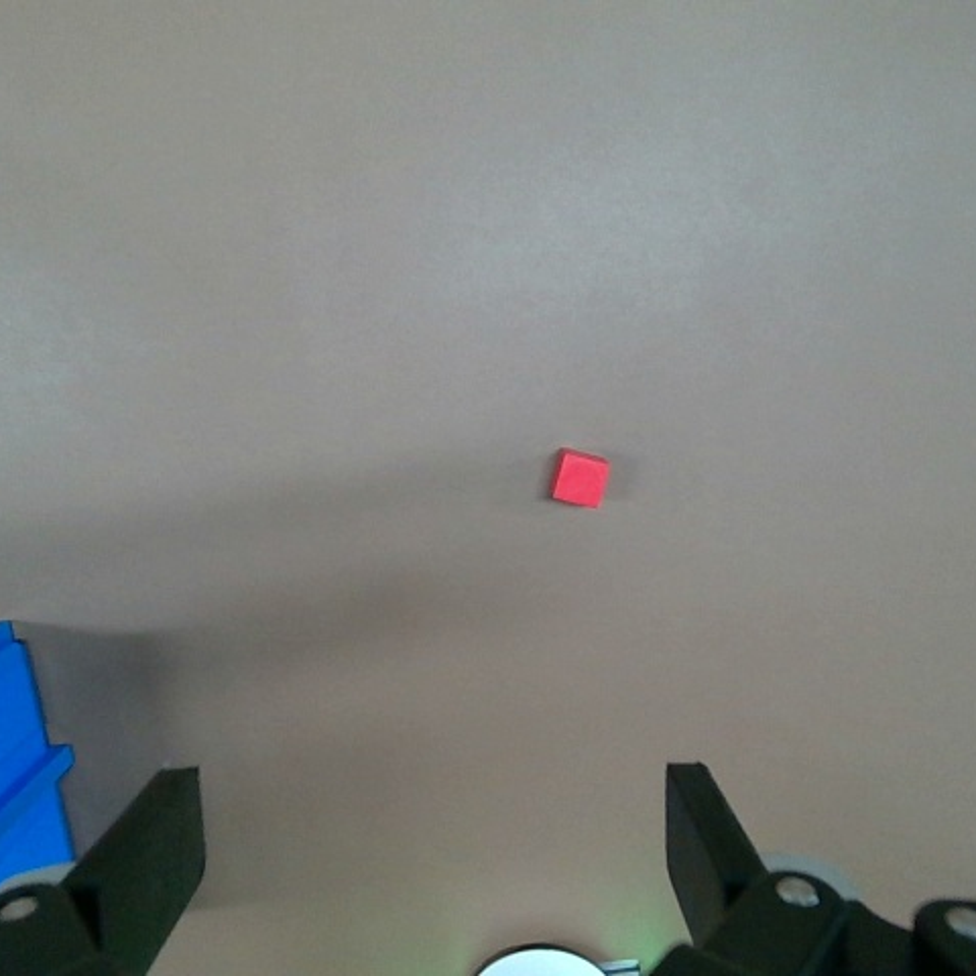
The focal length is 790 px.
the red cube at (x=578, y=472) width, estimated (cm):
4
